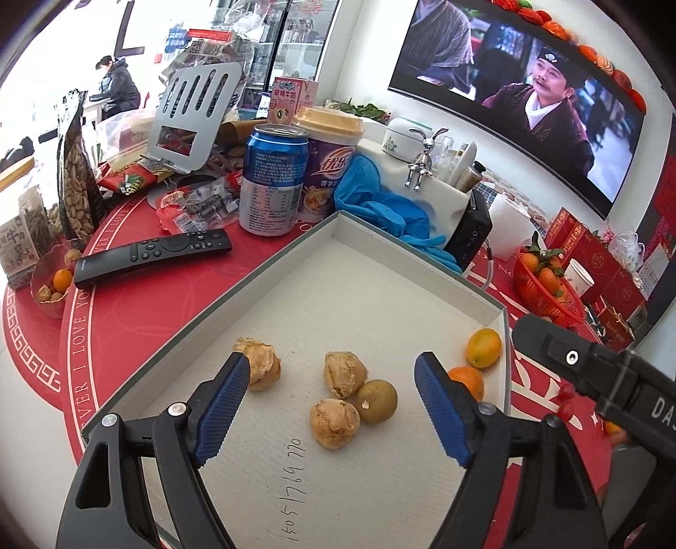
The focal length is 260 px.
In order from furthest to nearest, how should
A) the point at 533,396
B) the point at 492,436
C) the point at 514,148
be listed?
the point at 514,148 → the point at 533,396 → the point at 492,436

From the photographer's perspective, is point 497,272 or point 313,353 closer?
point 313,353

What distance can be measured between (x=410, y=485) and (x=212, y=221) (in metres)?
0.294

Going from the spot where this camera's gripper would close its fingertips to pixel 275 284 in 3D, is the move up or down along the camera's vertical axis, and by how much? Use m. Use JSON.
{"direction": "up", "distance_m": 0.039}

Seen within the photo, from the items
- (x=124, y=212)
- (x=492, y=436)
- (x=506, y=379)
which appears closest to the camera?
(x=492, y=436)

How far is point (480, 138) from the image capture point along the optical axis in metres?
1.359

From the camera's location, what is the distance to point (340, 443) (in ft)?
0.407

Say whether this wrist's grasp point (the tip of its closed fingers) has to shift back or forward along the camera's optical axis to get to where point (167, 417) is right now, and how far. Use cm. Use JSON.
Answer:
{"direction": "back", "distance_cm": 6.8}

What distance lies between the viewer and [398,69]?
127.1 cm

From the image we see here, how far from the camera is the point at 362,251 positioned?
0.277m

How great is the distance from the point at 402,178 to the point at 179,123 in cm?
28.0

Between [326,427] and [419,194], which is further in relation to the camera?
[419,194]

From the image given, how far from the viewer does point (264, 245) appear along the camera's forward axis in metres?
0.257

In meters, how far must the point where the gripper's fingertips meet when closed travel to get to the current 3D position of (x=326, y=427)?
0.039

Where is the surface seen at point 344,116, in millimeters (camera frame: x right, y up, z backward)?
(13, 174, -221)

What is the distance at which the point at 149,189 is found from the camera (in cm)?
28.5

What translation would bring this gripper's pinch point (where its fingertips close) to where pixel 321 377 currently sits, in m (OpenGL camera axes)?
(-0.006, -0.024, -0.036)

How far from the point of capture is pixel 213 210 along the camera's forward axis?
0.845 feet

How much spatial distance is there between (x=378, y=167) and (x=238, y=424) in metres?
0.296

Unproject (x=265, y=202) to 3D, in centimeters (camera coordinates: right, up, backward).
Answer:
(-6.4, 8.2, -23.4)

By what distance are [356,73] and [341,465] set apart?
221.6 centimetres

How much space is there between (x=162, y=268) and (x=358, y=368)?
0.188 meters

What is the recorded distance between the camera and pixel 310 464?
0.122 meters

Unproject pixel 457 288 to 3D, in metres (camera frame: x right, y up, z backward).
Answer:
(0.131, 0.000, -0.248)

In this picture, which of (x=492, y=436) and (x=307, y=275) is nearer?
(x=492, y=436)

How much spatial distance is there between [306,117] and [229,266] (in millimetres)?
171

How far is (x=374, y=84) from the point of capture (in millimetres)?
1474
